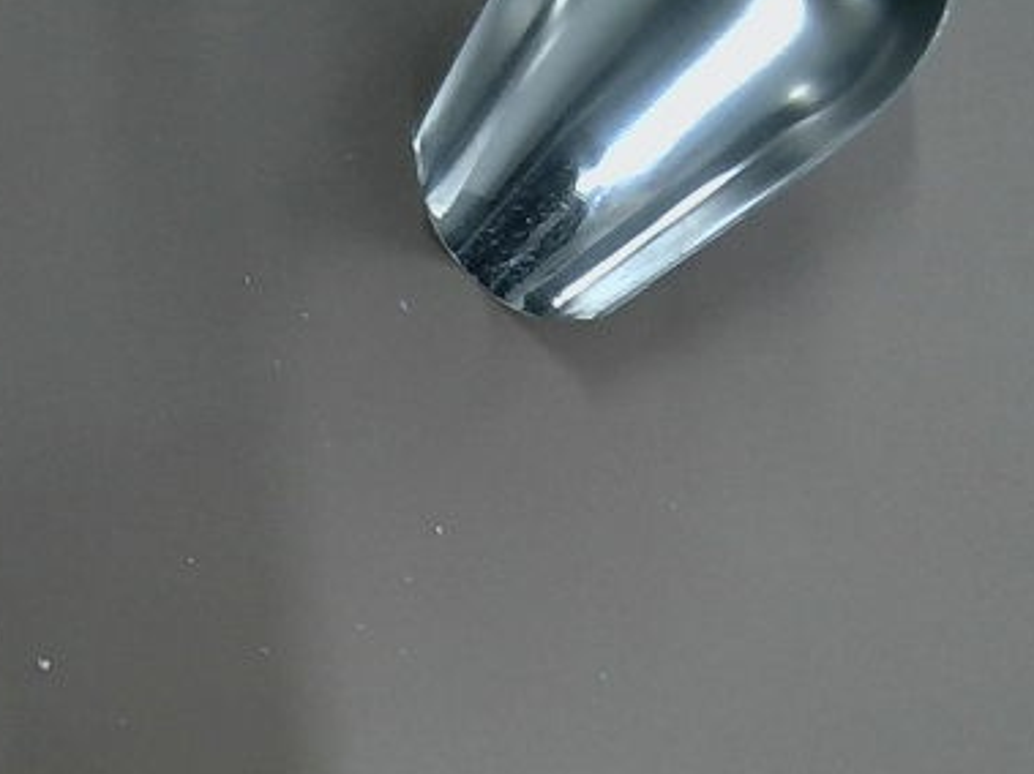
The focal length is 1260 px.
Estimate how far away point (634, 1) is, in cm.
31.7
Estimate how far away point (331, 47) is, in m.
0.347
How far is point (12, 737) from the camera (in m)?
0.361
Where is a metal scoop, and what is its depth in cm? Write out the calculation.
Position in the image: (667, 58)
Opposite edges: (429, 110), (877, 110)
Size in the image = 877 - 429 = 448 px
Actual size ≈ 11.2 cm
Depth = focal length × actual size / size in the image = 1260 × 11.2 / 448 = 31.5 cm
